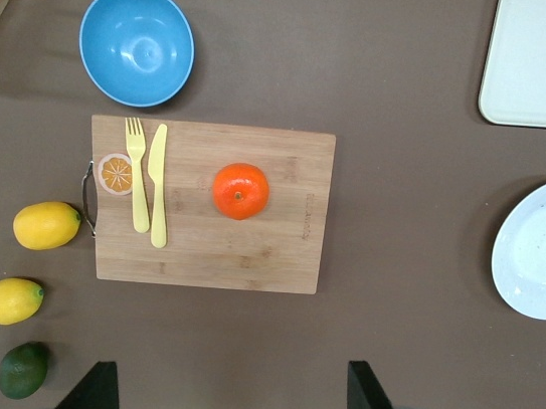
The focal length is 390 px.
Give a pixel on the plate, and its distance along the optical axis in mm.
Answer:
[542, 249], 602 mm

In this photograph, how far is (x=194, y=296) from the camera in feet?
1.94

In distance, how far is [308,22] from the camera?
51.8 cm

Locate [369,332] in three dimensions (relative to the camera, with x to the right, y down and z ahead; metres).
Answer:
(0.154, 0.205, 0.619)

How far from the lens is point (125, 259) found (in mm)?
560

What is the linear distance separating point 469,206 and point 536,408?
0.40 meters

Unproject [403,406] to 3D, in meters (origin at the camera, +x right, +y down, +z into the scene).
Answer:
(0.223, 0.344, 0.652)

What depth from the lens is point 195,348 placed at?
609mm

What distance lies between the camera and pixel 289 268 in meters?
0.58

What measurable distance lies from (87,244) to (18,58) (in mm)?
266

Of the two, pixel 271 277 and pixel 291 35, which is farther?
pixel 271 277

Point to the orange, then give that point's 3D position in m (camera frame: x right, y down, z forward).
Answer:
(240, 190), at (-0.040, -0.017, 0.487)

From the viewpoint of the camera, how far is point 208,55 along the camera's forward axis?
1.706 ft

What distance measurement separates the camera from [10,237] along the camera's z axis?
0.56 meters

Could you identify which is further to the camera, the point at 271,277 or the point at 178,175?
the point at 271,277

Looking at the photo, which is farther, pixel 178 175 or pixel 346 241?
pixel 346 241

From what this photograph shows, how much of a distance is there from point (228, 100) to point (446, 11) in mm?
308

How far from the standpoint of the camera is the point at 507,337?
2.088 feet

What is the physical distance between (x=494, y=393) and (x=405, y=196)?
1.277 ft
